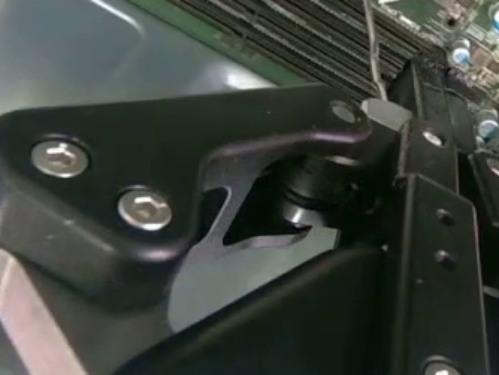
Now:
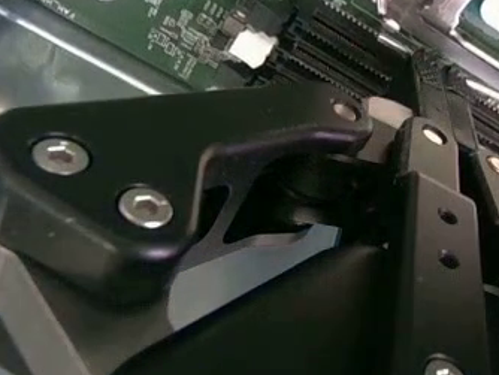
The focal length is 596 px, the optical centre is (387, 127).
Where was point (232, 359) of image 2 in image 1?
on the gripper
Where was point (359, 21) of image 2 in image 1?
out of view
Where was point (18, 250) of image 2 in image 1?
on the gripper
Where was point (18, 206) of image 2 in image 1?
on the gripper
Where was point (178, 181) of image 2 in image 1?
on the gripper
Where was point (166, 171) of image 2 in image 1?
on the gripper
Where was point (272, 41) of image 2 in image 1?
out of view
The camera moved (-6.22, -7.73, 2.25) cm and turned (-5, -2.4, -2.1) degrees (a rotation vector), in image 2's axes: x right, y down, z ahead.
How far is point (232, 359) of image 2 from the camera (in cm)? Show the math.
Match in image 1: it moves with the camera, so can't triangulate
Depth by eye ≈ 6.2 cm
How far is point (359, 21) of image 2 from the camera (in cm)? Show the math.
Match in image 1: out of view, so can't triangulate
Depth by eye ≈ 15.7 cm
